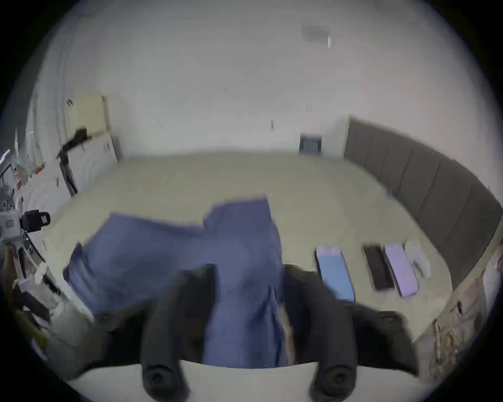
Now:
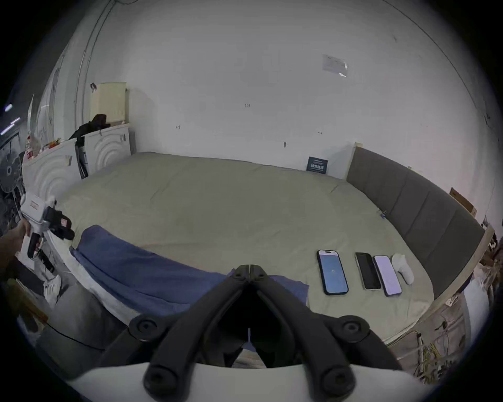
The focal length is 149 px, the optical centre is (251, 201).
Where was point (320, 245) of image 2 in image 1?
[319, 240]
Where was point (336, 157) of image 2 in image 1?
[331, 131]
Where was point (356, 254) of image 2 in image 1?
[364, 249]
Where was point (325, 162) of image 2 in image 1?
[319, 137]
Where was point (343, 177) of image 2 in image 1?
[340, 153]
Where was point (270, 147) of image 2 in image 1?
[257, 130]
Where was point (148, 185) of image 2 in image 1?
[129, 192]
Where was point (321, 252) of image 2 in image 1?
[319, 251]
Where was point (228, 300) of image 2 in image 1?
on the gripper
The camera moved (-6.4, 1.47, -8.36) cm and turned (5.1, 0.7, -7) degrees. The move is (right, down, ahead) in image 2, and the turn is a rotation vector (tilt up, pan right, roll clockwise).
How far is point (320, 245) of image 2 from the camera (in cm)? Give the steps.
Match in image 1: (319, 240)
Lens distortion: too large to triangulate
Depth: about 42.9 cm
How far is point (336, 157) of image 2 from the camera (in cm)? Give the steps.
Match in image 1: (331, 131)
Lens distortion: too large to triangulate
Depth: about 111.8 cm
